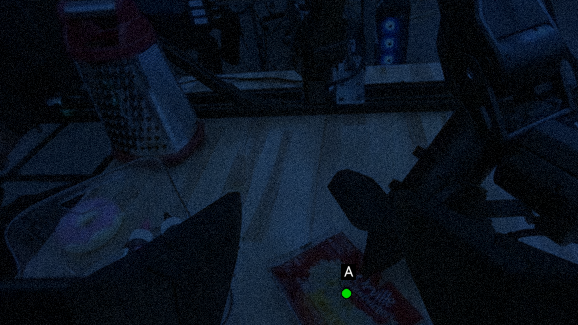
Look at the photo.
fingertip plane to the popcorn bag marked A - 179 millimetres
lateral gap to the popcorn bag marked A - right 45 millimetres
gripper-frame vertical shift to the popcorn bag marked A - down 206 millimetres
